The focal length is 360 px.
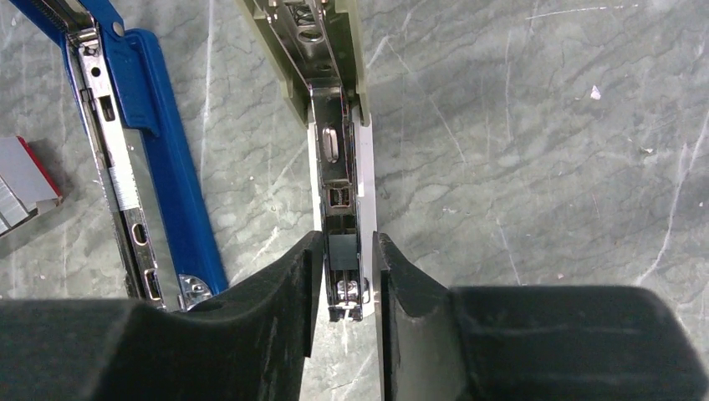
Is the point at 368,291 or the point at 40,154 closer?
the point at 368,291

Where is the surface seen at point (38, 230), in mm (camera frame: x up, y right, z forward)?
(-17, -172, 191)

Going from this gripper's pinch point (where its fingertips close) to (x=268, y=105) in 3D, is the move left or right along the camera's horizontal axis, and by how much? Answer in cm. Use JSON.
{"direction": "left", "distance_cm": 3.9}

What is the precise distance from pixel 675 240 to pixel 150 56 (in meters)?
0.265

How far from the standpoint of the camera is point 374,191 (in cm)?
16.4

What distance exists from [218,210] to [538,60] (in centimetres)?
17.0

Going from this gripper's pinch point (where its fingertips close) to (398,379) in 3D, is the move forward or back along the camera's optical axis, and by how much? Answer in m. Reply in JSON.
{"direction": "back", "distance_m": 0.081}

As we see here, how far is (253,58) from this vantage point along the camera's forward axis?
172 mm

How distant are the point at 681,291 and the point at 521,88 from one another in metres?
0.129

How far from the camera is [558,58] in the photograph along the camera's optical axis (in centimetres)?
16.5

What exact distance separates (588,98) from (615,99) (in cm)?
1.3

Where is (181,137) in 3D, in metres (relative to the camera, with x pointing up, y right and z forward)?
(0.030, -0.088, 0.177)

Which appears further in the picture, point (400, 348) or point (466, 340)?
point (400, 348)

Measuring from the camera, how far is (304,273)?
116mm

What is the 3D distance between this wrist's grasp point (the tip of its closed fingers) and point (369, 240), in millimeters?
16

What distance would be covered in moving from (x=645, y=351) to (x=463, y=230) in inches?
5.90

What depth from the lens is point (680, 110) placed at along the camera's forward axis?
0.165 metres

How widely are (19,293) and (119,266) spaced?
0.061 metres

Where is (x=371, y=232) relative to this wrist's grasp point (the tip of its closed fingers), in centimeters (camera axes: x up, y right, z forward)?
(0.3, 1.0, 1.5)

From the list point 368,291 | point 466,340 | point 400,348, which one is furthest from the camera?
point 368,291

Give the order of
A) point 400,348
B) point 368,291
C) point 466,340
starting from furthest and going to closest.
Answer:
1. point 368,291
2. point 400,348
3. point 466,340

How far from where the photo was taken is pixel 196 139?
0.589ft

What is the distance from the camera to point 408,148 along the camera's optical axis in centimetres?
17.5

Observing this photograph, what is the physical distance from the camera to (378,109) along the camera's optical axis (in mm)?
173

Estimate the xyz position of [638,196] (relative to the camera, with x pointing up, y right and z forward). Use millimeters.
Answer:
(1, 133, 172)

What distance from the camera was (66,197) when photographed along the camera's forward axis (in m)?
0.188

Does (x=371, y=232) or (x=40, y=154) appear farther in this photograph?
(x=40, y=154)
